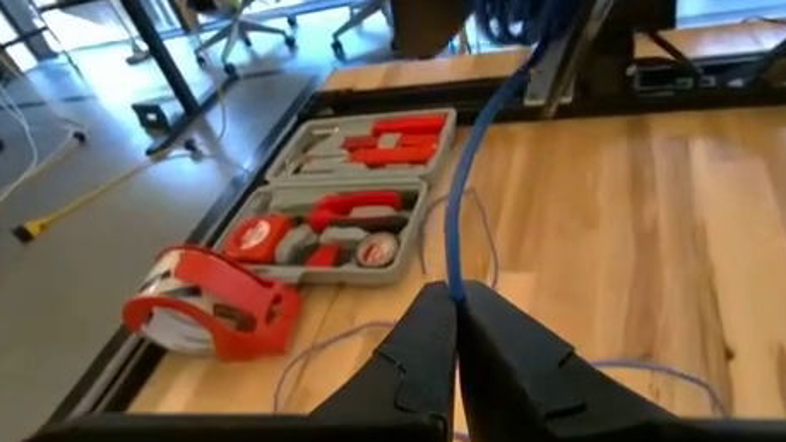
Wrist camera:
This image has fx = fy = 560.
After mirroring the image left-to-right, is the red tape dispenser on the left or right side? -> Right.
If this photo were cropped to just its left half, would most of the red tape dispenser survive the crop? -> Yes.
